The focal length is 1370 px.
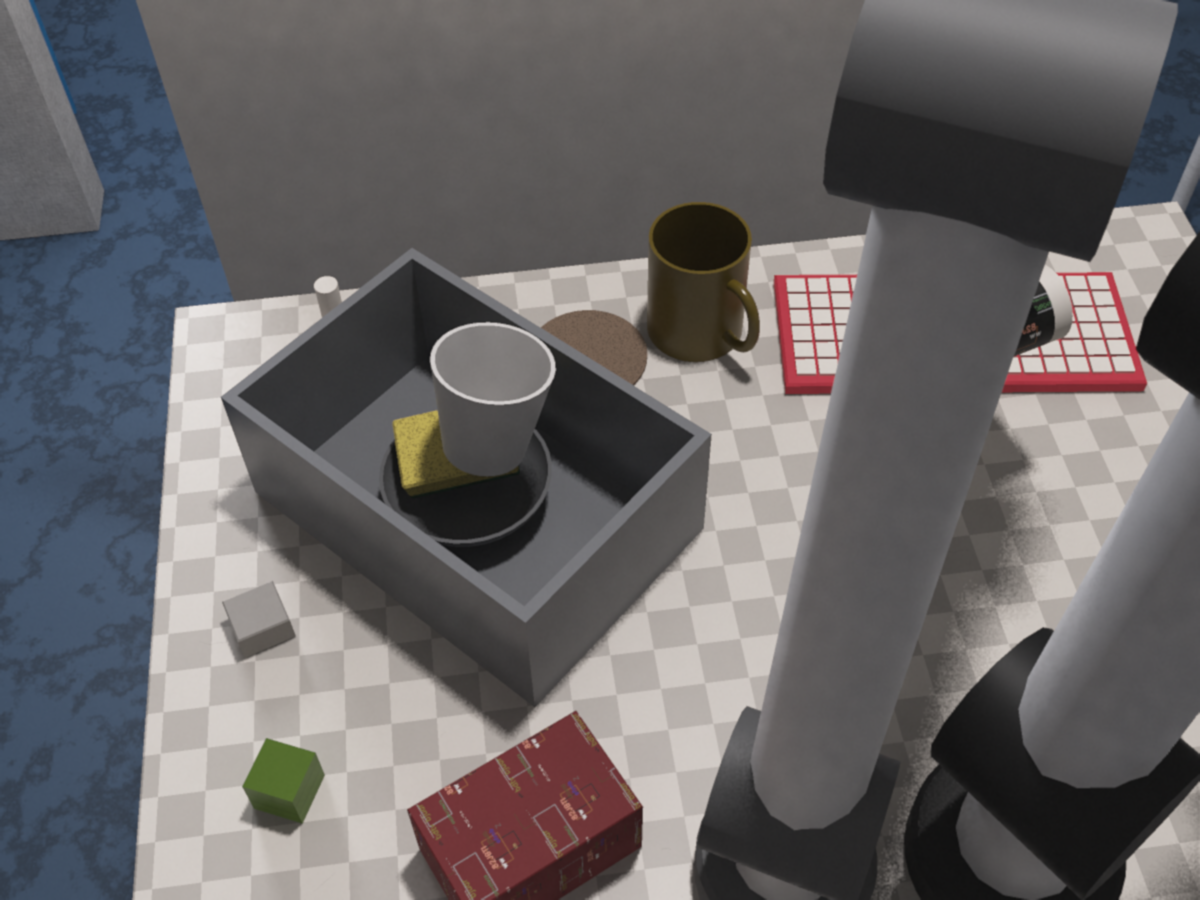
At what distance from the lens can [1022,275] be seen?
0.50 m

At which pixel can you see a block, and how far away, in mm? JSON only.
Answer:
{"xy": [284, 780], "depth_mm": 908}

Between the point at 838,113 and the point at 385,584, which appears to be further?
the point at 385,584

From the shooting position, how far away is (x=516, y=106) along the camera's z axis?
140.8cm

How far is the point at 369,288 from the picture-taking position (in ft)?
3.50

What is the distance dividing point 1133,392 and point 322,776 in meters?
0.73

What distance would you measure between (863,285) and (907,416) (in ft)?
0.18

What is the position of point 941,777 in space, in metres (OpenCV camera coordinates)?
(0.226, 0.217, 0.905)

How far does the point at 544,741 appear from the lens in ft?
2.91

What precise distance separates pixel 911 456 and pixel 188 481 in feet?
2.34

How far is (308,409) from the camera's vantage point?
1.08 metres

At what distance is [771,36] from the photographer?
138.2 centimetres

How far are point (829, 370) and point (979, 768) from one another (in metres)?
0.45

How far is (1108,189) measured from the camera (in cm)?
43.9

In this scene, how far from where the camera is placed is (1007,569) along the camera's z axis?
3.424 feet

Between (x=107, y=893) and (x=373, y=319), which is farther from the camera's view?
(x=107, y=893)

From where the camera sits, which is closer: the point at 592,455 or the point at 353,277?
the point at 592,455

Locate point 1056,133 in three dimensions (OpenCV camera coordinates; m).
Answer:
(0.146, -0.101, 0.437)
